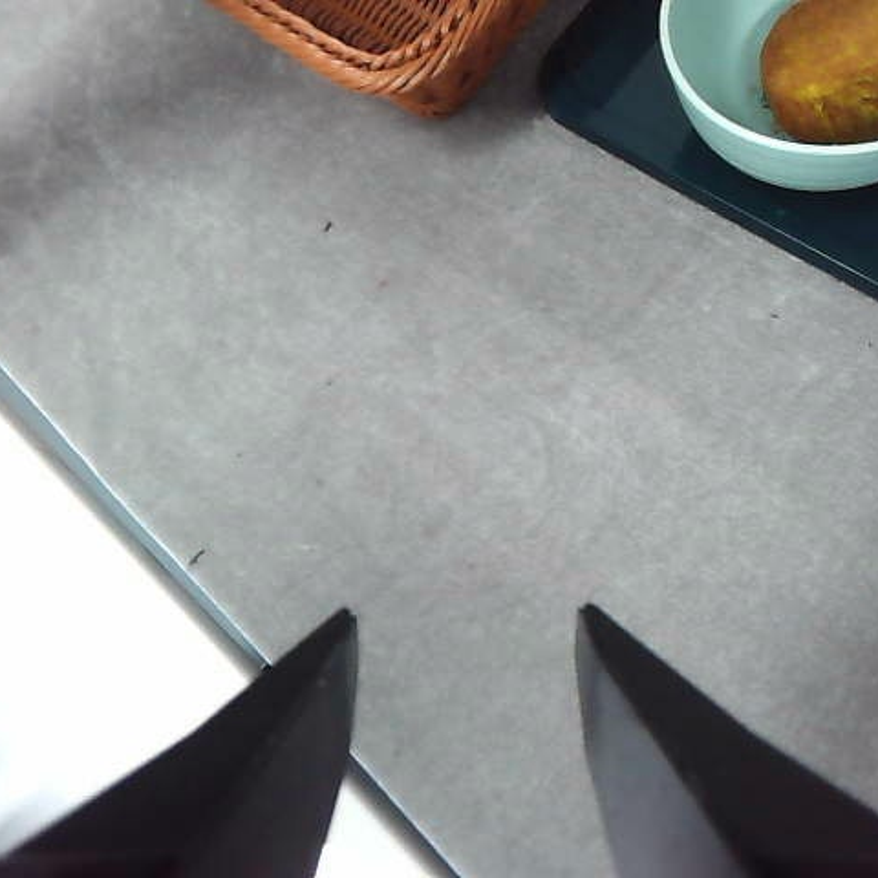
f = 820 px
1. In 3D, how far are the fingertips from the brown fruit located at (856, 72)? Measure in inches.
Approx. 10.0 inches.
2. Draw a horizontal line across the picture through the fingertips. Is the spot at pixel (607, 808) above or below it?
Below.
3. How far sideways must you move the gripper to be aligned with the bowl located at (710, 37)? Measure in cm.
9.4 centimetres to the right.
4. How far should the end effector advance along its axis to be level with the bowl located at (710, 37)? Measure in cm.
Approx. 24.8 centimetres.
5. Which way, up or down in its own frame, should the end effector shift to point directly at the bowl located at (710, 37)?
Up.
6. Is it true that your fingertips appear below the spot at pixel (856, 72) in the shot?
Yes.
